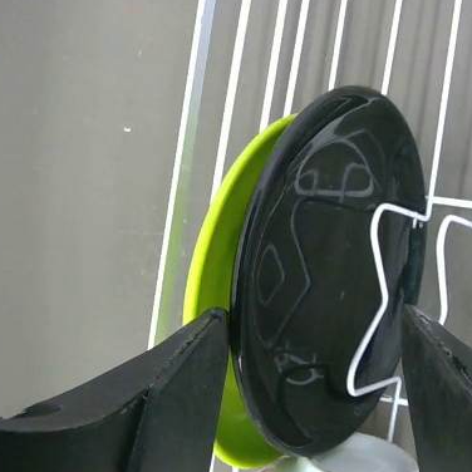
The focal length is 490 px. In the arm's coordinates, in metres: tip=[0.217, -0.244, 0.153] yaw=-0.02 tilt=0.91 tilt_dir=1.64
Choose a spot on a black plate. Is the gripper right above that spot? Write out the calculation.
Black plate: at (305, 291)
Where the gripper would land: (324, 310)
Error right in the image ≈ -0.006 m
Error up in the image ≈ 0.008 m
Image right, in the arm's axes = (cos(yaw), sin(yaw)) = (cos(-0.02), sin(-0.02)) = (1.000, -0.020)
Image up, in the arm's axes = (-sin(yaw), cos(yaw)) = (0.020, 1.000)
Move = error right * image right + error up * image up = -0.006 * (1.000, -0.020) + 0.008 * (0.020, 1.000) = (-0.006, 0.008) m
Target = tip + move = (0.217, -0.244) + (-0.006, 0.008) = (0.211, -0.236) m
Distance to move = sqrt((-0.006)^2 + 0.008^2) = 0.010 m
Lined up (within 0.02 m)? 0.010 < 0.02, so yes
